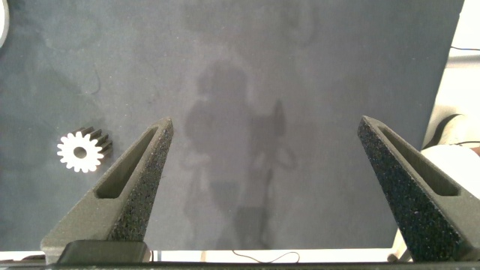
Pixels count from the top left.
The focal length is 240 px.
Quick check: the small silver blunt-toothed smaller gear at <85, 145> wider than 10 cm?
(1) No (2) Yes
Answer: (1) No
